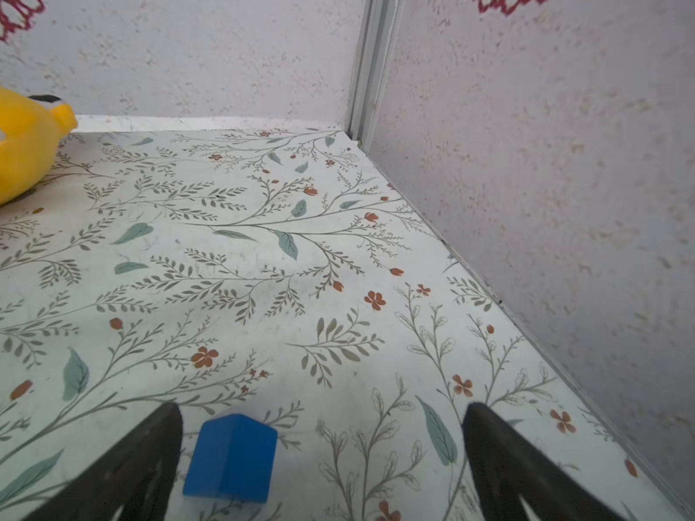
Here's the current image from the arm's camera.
Input: Verify: width of the blue block > 0.7in?
Output: Yes
Input: What's the depth to the blue block?
Output: It's 5.3in away.
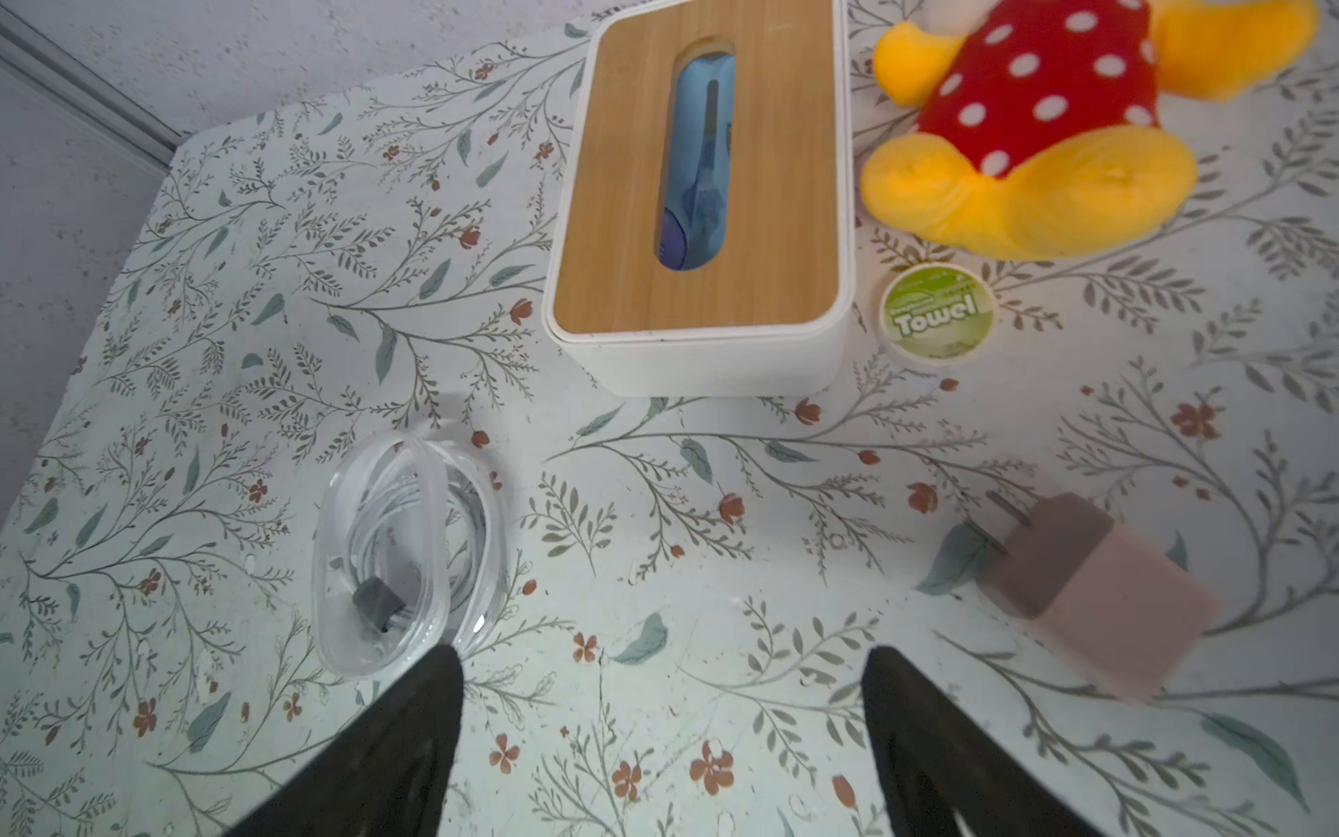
Input: Verify: width of the pink adapter > 4in?
Output: No
Input: What's the depth to the pink adapter?
Output: It's 5.7in away.
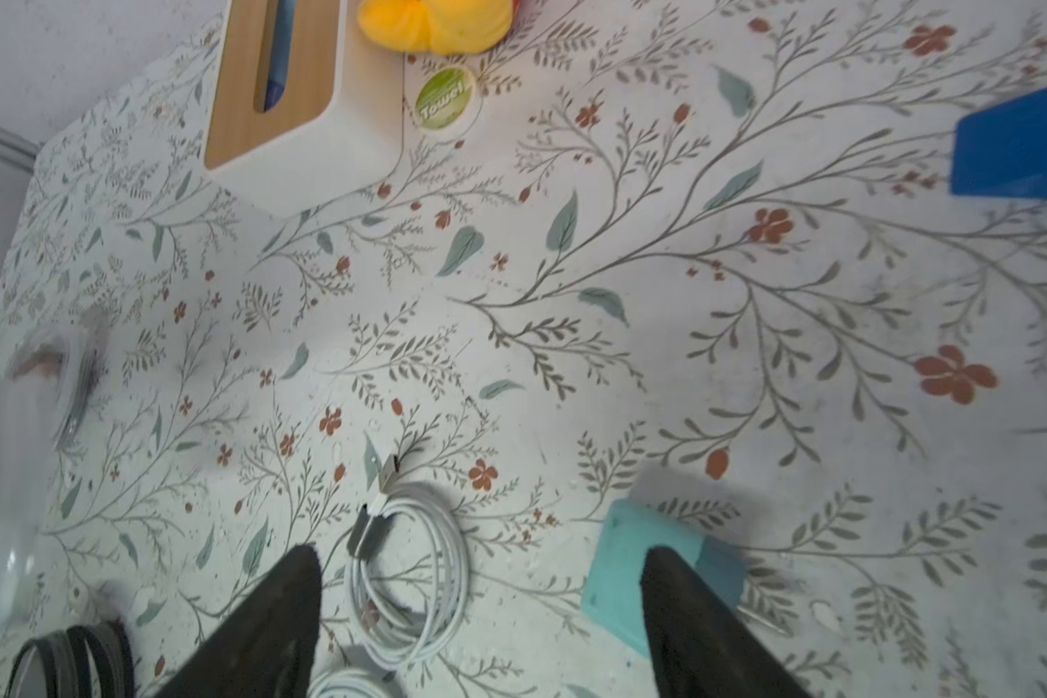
Input: Verify: width of the green round puck > 0.8in?
Output: Yes
Input: What's the depth to the teal adapter?
Output: It's 6.4in away.
